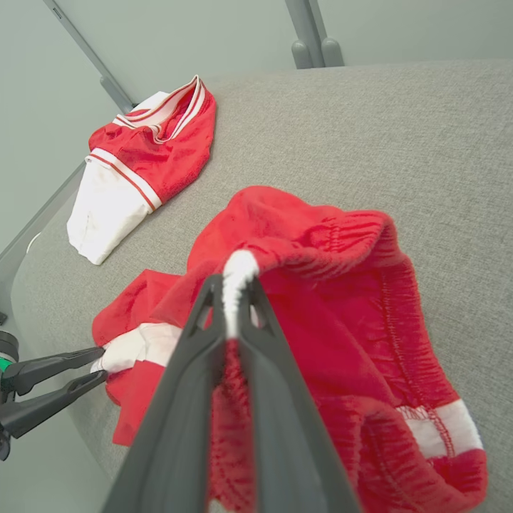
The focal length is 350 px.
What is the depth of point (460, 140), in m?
0.232
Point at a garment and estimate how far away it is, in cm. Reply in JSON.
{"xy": [148, 155], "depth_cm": 37.1}
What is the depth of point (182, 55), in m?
0.900
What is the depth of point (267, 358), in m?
0.070
